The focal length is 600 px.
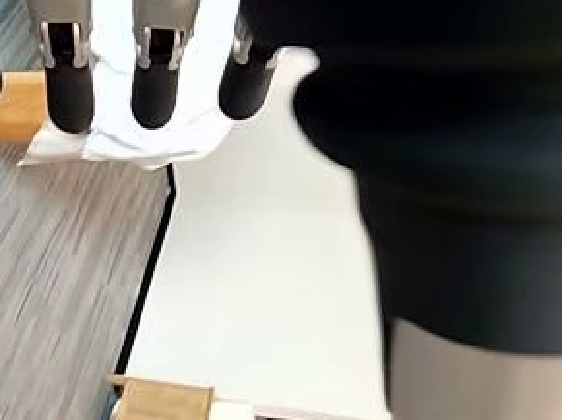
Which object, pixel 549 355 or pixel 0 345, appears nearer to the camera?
pixel 549 355

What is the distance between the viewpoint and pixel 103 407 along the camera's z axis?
1907mm

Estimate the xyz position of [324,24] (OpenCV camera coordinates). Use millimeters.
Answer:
(4, -20, 67)

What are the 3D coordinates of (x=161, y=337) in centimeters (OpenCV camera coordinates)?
(-41.4, 44.9, 206.5)

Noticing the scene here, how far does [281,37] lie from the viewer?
0.07 meters

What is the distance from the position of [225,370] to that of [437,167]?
2.01m

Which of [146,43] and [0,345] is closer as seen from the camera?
[146,43]

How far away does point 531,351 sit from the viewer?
8.3 centimetres

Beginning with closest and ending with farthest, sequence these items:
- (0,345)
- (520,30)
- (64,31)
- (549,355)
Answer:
(520,30)
(549,355)
(64,31)
(0,345)

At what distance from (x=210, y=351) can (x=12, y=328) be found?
2.747 feet

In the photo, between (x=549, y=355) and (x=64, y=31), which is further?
(x=64, y=31)

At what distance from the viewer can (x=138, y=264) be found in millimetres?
2172

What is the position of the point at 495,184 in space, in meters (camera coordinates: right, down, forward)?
(0.021, -0.002, 0.068)

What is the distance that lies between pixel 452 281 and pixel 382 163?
0.061 feet

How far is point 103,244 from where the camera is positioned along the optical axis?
184.8 centimetres

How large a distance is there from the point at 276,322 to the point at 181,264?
1.389 feet

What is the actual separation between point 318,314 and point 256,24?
207.3cm

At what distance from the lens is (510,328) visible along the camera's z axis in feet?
0.27

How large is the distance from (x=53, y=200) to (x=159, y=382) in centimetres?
75.7

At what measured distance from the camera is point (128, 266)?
2.08m

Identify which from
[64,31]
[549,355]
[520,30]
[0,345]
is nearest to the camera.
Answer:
[520,30]

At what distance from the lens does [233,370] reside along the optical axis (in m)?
2.00

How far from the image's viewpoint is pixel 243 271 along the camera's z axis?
221.4 centimetres
